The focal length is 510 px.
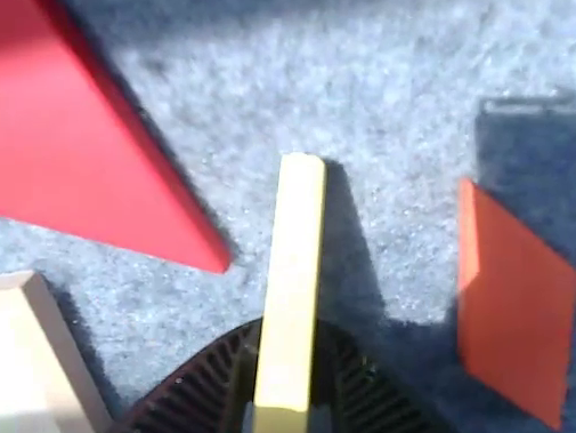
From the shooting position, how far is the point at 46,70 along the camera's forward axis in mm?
103

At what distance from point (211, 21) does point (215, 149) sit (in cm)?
2.6

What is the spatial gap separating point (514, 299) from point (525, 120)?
1.56 inches

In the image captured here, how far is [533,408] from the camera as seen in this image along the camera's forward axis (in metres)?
0.125

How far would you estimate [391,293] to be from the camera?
12.6cm

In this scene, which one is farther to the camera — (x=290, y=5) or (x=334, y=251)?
(x=334, y=251)

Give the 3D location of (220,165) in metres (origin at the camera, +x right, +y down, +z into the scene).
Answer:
(-0.015, -0.011, 0.116)

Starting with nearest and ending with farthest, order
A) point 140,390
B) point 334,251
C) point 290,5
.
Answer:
1. point 290,5
2. point 334,251
3. point 140,390

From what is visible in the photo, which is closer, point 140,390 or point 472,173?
point 472,173

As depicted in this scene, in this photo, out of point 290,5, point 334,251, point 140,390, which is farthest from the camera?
point 140,390

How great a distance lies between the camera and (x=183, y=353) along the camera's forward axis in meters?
0.138

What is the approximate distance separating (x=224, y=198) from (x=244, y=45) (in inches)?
1.32

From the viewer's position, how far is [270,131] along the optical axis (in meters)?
0.112

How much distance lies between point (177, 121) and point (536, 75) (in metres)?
0.075

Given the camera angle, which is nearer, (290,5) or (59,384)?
(290,5)

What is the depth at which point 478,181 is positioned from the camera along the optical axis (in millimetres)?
113

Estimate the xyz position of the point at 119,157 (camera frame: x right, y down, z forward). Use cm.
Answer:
(-3.4, -1.2, 10.8)

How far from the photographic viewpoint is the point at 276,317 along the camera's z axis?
0.099m

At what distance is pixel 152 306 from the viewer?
0.133 metres

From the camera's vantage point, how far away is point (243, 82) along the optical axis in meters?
0.109

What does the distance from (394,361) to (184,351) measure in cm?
5.6

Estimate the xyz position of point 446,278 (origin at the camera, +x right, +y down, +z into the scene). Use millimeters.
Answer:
(39, 15, 123)
